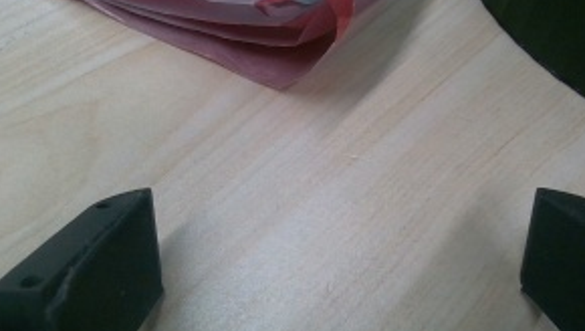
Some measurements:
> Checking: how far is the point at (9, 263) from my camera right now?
4 in
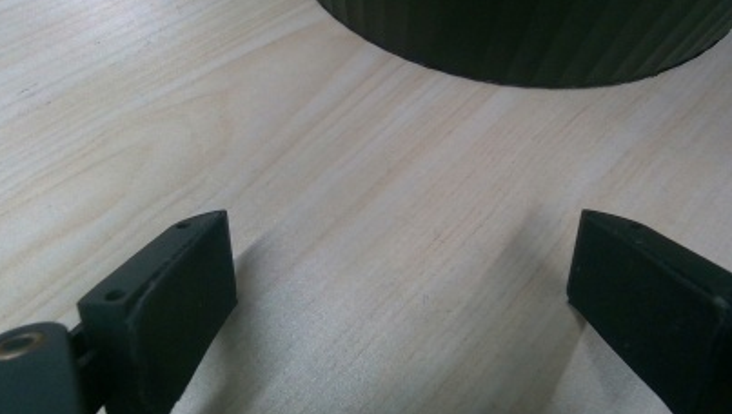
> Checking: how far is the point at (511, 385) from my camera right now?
4 in
